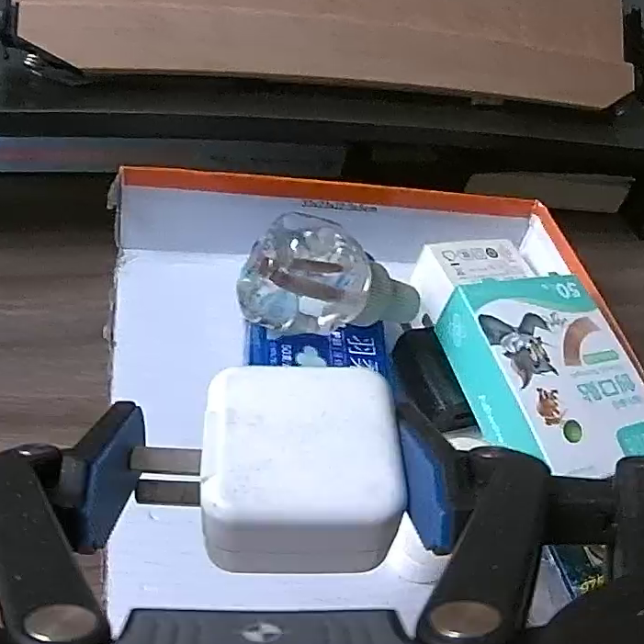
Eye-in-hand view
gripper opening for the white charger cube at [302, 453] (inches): 1.5
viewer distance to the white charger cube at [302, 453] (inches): 5.1
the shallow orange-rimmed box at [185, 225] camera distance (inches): 13.5
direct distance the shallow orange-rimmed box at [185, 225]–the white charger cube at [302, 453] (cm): 22.4
